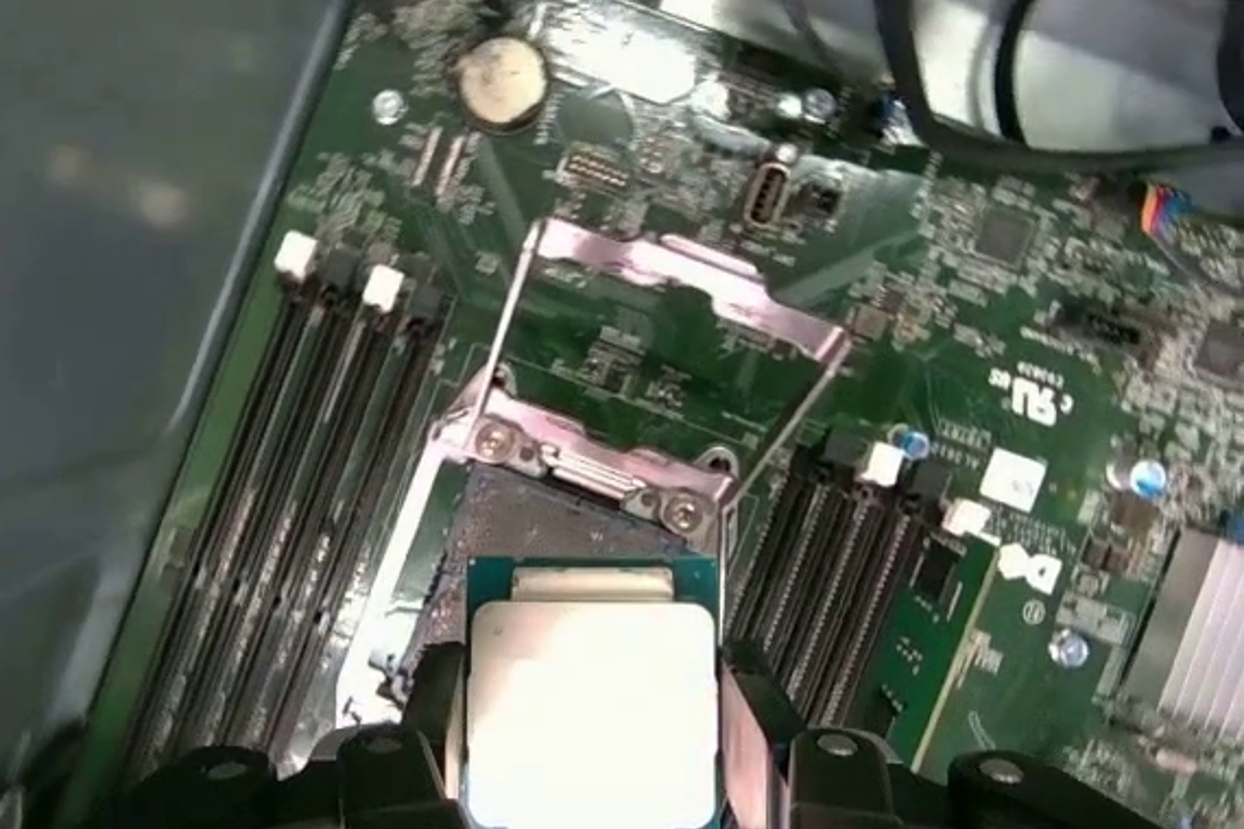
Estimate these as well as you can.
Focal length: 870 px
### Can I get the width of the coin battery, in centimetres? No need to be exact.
2cm.

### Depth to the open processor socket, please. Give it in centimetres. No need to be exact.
20cm.

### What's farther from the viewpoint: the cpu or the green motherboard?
The green motherboard.

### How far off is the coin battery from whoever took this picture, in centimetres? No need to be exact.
20cm.

